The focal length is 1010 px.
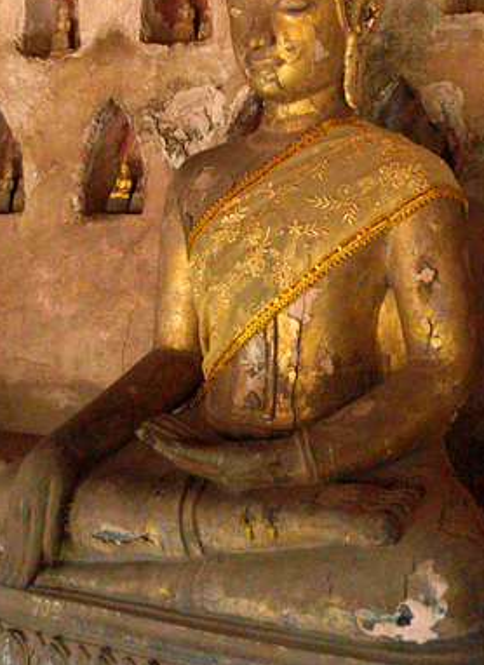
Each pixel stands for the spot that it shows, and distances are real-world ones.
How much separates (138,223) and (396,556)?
6.24ft

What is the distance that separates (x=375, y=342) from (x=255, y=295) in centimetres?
31

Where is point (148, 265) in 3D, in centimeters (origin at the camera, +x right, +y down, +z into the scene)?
(-32, -23, 350)

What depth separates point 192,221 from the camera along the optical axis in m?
2.65

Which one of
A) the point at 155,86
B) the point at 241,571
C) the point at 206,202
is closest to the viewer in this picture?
the point at 241,571

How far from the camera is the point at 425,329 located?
7.39ft

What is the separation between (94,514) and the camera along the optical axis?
2212 millimetres

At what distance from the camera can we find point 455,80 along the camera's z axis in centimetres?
301

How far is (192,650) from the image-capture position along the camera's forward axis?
2120 mm

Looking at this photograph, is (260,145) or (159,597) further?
(260,145)

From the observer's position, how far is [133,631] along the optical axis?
219 centimetres

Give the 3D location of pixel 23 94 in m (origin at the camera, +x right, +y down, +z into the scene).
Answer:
(-0.82, -0.89, 3.76)

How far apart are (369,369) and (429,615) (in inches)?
26.9

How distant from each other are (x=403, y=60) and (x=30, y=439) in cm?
184

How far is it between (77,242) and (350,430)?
71.3 inches

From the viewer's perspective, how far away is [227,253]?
2483mm

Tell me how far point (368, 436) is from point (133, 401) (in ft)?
2.13

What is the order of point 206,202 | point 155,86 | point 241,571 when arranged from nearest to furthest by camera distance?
point 241,571
point 206,202
point 155,86

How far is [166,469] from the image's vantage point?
2.29 m

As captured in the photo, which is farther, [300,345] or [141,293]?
[141,293]

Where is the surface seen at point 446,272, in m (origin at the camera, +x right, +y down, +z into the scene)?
(0.47, -0.14, 2.28)

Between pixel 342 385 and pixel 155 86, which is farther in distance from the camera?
pixel 155 86

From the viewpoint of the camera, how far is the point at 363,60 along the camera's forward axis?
254 cm
